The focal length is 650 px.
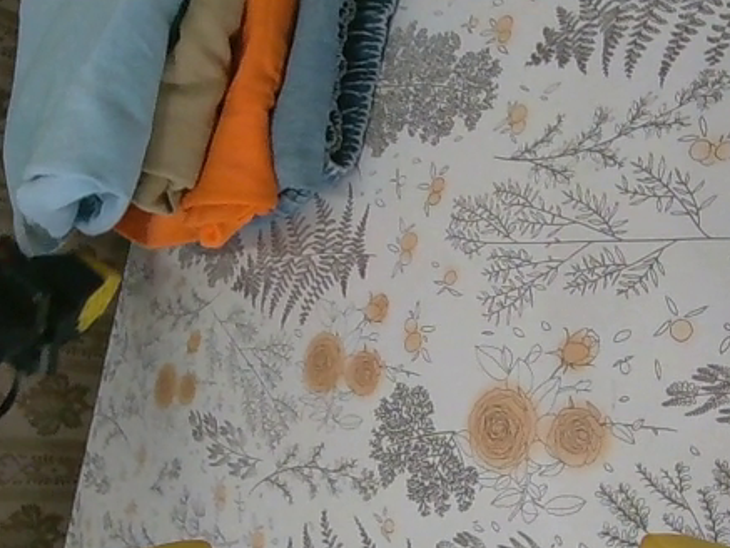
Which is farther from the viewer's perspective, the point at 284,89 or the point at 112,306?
the point at 112,306

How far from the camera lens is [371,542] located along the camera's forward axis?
35.5 cm

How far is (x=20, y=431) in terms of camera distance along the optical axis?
694 millimetres

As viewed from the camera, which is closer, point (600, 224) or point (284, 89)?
point (600, 224)

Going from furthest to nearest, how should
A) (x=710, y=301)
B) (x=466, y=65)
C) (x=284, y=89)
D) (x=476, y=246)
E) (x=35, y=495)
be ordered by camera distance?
(x=35, y=495), (x=284, y=89), (x=466, y=65), (x=476, y=246), (x=710, y=301)

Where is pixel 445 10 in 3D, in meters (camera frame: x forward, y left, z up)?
(0.412, -0.050, 0.162)

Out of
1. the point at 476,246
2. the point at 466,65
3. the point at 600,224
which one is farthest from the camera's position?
the point at 466,65

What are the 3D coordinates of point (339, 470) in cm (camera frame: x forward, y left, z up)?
(38.7, 1.5, -11.8)

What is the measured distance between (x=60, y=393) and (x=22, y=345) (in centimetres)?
24.0

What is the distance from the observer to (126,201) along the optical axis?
41.3 centimetres

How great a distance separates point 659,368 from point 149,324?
0.487 metres

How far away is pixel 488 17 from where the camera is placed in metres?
0.382

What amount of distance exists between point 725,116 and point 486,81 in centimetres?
14.2

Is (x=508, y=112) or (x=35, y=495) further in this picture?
(x=35, y=495)

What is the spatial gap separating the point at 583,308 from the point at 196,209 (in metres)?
0.268

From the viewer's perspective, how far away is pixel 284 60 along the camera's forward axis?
0.441 metres

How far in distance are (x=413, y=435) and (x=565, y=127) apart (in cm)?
17.9

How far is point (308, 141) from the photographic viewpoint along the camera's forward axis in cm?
41.7

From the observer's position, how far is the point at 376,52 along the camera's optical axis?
17.36 inches

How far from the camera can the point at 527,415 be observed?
300 mm

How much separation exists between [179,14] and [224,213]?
128mm

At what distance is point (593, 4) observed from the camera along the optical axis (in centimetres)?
32.8

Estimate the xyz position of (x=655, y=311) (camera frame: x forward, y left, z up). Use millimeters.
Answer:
(266, -123, -16)
